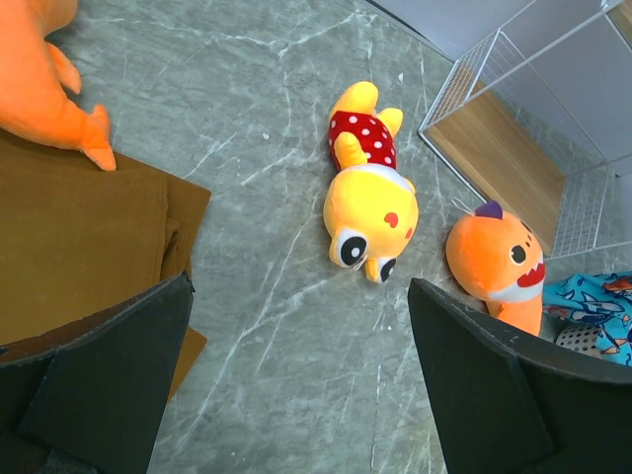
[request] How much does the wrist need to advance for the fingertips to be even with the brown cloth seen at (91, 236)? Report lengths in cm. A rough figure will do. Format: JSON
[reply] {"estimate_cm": 8}
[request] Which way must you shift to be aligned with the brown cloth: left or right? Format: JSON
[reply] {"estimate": "left"}
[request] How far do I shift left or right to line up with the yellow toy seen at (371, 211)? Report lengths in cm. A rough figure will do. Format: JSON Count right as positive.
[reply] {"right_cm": 6}
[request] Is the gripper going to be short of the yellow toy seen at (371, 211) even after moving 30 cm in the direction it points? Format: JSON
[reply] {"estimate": false}
